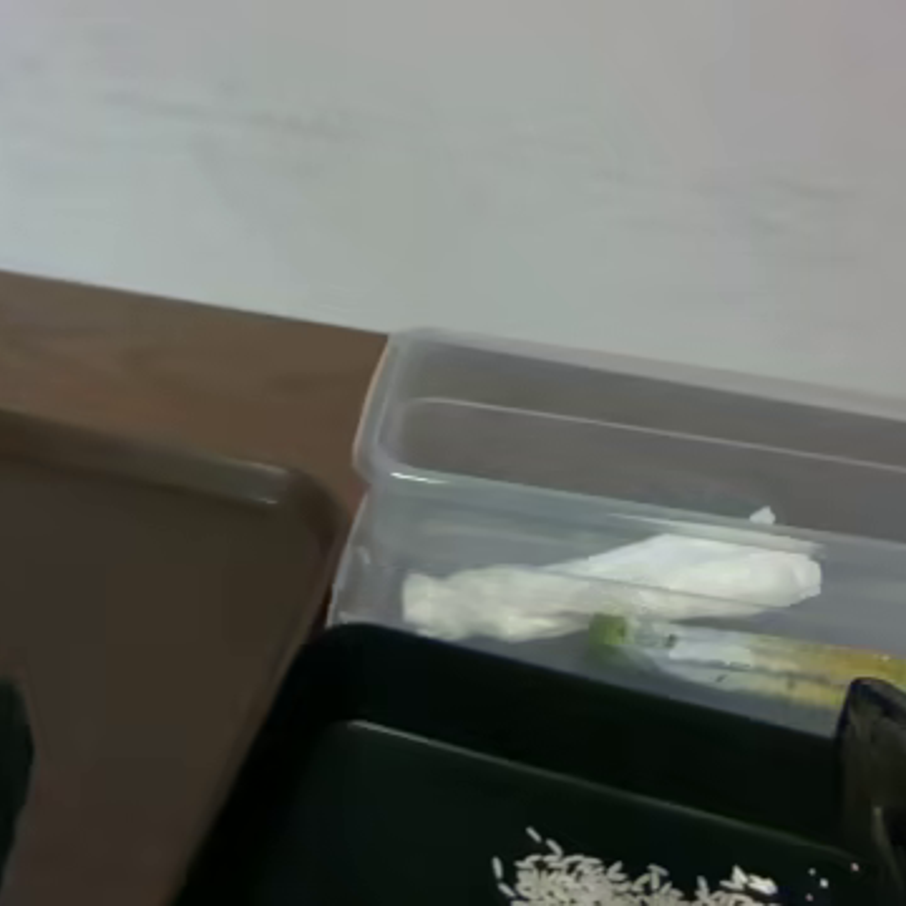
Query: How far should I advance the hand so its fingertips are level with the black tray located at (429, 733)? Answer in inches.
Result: 6.2 inches
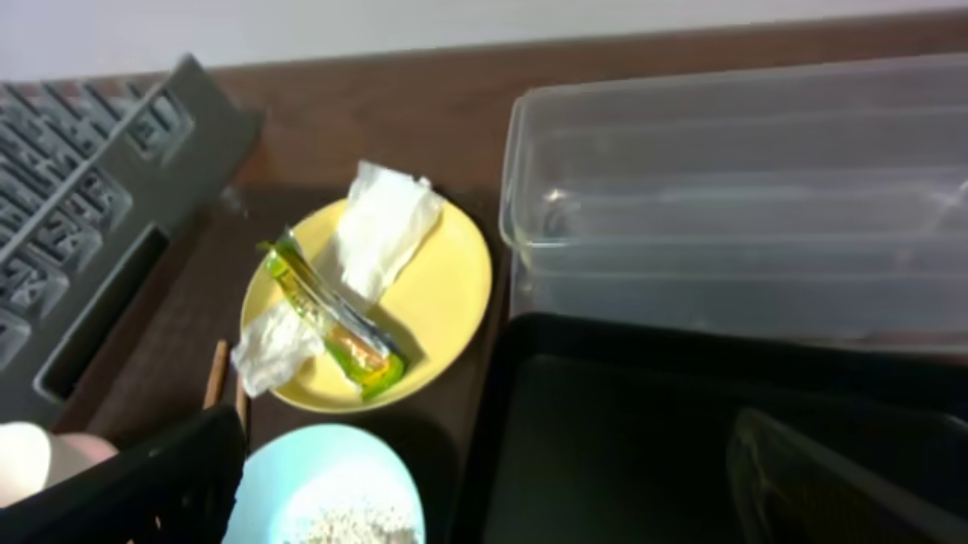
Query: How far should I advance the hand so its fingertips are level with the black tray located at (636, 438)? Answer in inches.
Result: 5.7 inches
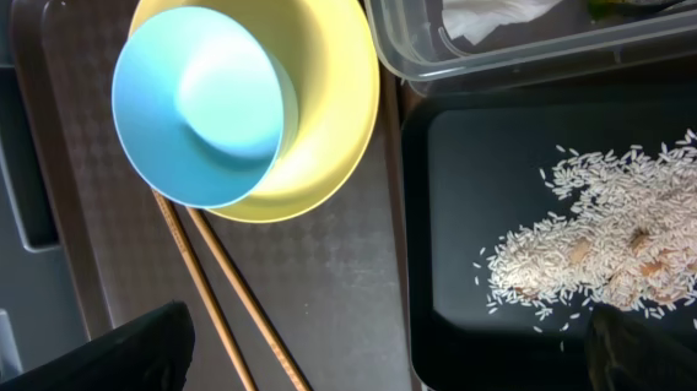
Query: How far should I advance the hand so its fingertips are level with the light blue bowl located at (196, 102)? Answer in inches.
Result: 8.6 inches
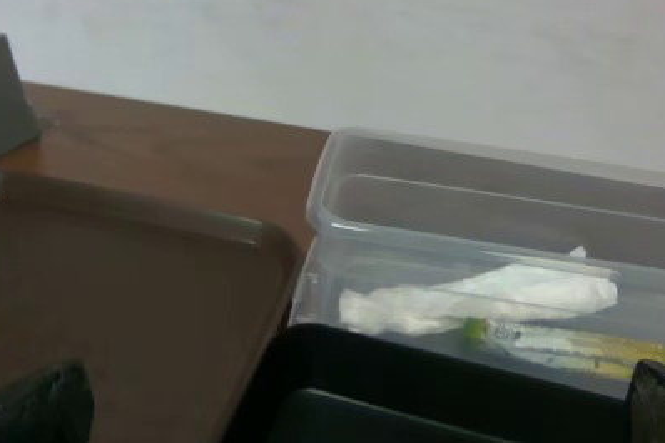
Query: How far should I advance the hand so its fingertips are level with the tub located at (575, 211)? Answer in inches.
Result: 10.7 inches
